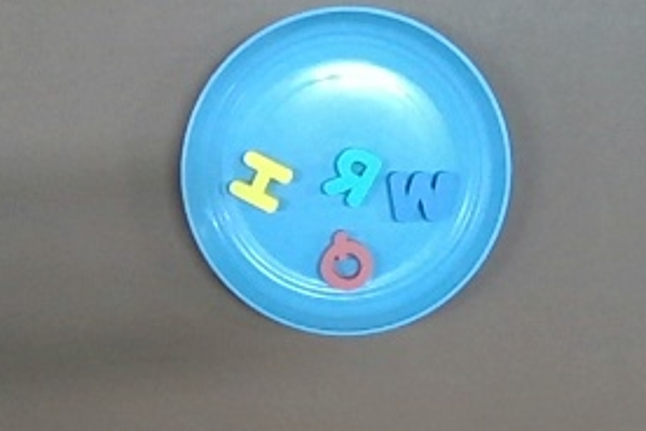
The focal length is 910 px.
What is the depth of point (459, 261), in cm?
56.3
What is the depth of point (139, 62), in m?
0.544
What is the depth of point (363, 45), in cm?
53.7
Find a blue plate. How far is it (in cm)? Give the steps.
Location: (345, 158)
Edges: (181, 170), (509, 170)
Apparent size = 509 - 181 = 328 px
Real size ≈ 19.7 cm
Depth = focal length * real size / apparent size = 910 * 19.7 / 328 = 54.7 cm
